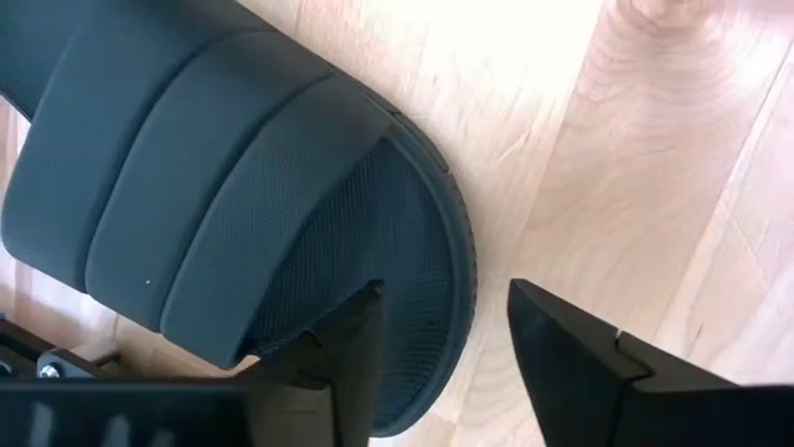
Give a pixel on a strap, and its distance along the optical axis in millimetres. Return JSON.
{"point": [185, 162], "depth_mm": 92}

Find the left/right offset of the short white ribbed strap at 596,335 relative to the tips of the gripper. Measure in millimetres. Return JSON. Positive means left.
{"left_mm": null}

